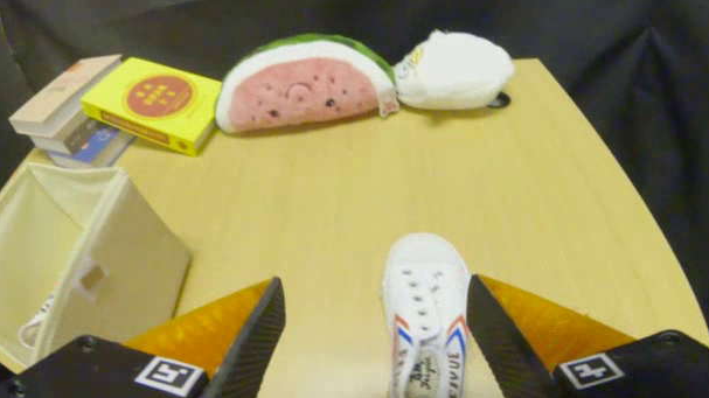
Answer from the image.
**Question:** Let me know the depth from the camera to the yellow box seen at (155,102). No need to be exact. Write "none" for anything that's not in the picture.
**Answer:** about 58 cm

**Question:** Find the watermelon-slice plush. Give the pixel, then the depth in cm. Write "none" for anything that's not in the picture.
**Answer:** (305,85), 54 cm

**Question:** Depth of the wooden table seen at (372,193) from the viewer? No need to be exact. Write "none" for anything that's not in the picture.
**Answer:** about 47 cm

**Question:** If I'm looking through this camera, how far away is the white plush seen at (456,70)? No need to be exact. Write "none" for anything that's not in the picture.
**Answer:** about 51 cm

